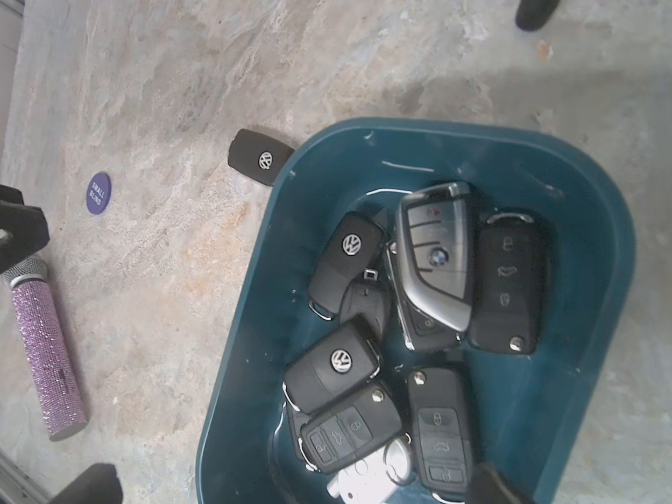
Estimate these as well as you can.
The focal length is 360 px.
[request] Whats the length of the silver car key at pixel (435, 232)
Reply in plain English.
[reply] In the real world, the longest dimension of the silver car key at pixel (435, 232) is about 7 cm.
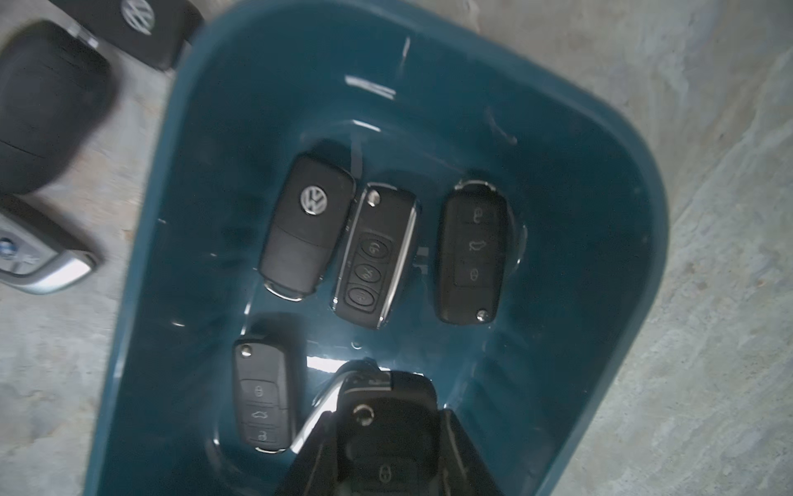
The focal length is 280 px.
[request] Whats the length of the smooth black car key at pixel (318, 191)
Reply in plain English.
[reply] In the real world, the longest dimension of the smooth black car key at pixel (318, 191) is about 7 cm.
